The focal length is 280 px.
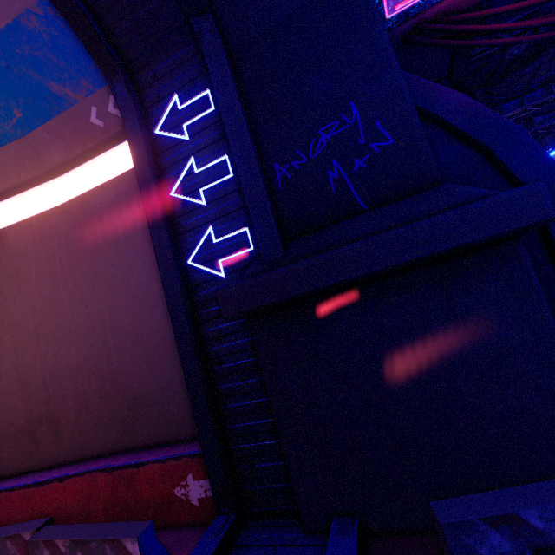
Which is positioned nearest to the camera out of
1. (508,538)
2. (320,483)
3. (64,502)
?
(508,538)

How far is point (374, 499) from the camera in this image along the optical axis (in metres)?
3.91

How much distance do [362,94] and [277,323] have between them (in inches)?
156

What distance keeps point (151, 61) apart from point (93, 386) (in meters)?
7.36

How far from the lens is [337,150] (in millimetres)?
4605

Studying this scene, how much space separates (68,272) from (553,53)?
2209 cm

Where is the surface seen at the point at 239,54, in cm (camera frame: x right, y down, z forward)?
(-71, -422, 524)

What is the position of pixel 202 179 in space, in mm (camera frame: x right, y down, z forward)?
(-1454, -1891, 5379)

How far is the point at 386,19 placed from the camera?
19.2 feet

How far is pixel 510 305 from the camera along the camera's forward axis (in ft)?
11.3

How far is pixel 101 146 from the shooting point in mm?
6711

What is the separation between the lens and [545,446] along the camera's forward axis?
3307 millimetres

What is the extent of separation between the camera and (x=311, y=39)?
4793 millimetres

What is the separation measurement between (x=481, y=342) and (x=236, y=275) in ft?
12.5

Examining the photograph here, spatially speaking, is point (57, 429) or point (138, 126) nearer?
point (138, 126)

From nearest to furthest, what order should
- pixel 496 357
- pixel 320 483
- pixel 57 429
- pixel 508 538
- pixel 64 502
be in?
pixel 508 538
pixel 496 357
pixel 320 483
pixel 64 502
pixel 57 429

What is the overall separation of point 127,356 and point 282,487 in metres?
4.36

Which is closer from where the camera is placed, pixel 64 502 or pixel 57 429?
pixel 64 502

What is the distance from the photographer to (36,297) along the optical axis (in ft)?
23.6

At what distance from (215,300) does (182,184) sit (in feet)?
7.94

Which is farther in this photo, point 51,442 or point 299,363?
point 51,442

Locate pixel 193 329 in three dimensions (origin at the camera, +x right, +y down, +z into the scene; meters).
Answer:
(-1.56, 0.98, 5.18)

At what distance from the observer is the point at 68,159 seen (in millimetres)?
6809
